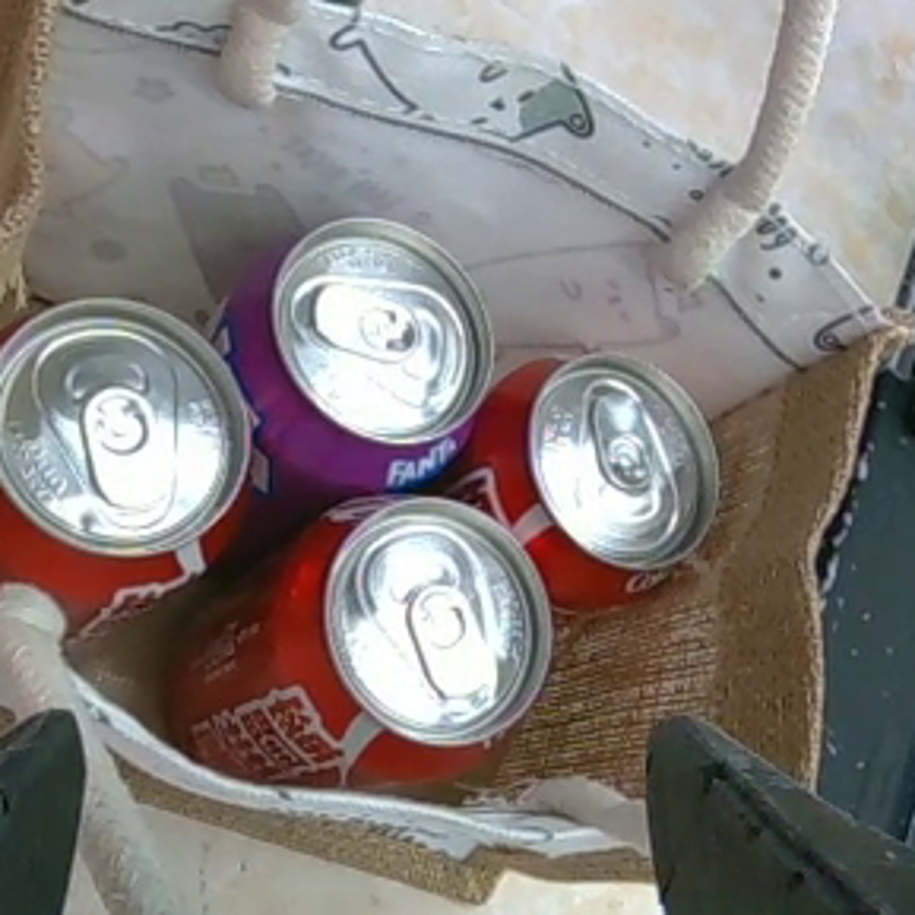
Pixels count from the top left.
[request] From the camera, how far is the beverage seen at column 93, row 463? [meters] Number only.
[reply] 0.24
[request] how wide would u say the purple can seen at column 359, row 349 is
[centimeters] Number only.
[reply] 6
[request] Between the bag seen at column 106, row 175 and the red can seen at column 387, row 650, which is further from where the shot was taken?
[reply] bag
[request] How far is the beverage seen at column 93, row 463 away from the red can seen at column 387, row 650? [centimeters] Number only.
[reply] 7
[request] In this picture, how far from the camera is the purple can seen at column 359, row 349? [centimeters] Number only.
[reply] 27
